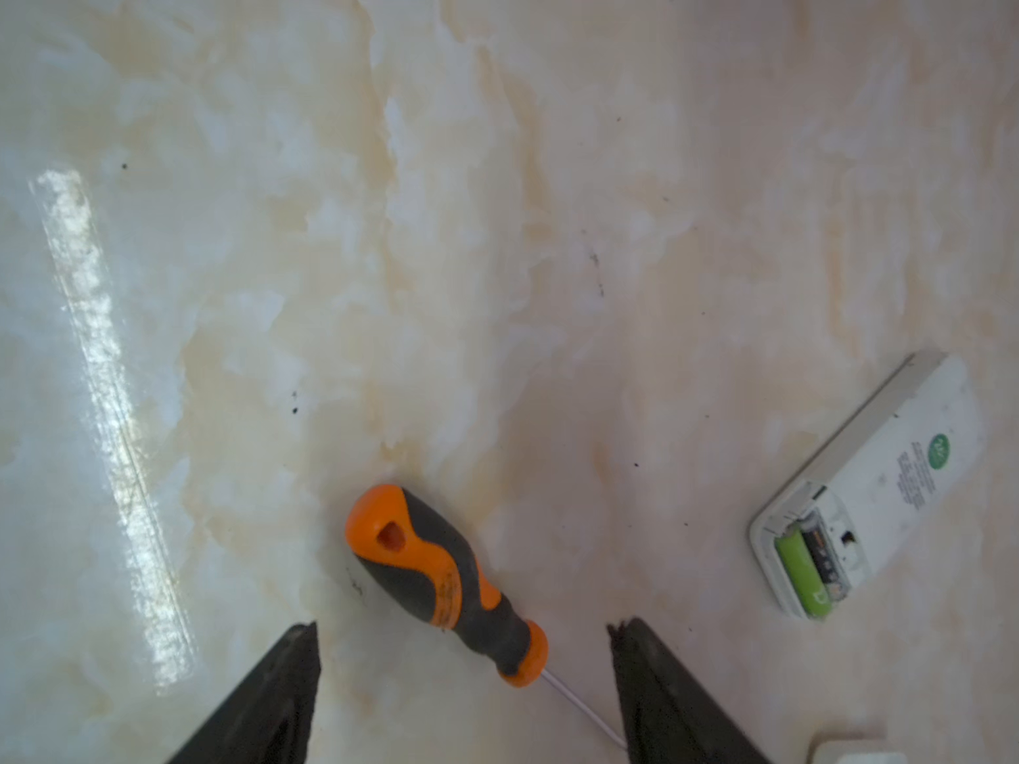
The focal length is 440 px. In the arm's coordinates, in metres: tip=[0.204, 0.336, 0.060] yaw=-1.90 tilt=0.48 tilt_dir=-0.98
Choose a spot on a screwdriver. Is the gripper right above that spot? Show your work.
Screwdriver: pixel (436, 580)
Going straight down, the gripper lands at: (427, 584)
Error right in the image ≈ 0.003 m
Error up in the image ≈ 0.001 m
Image right, in the arm's axes = (cos(yaw), sin(yaw)) = (cos(-1.90), sin(-1.90)) = (-0.323, -0.946)
Image up, in the arm's axes = (-sin(yaw), cos(yaw)) = (0.946, -0.323)
Move = error right × image right + error up × image up = 0.003 × (-0.323, -0.946) + 0.001 × (0.946, -0.323) = (0.000, -0.003) m
New position = tip + move = (0.204, 0.336) + (0.000, -0.003) = (0.204, 0.333) m
Length of the move = √(0.000² + (-0.003)²) = 0.003 m
Lined up (within 0.02 m)? 0.003 < 0.02, so yes
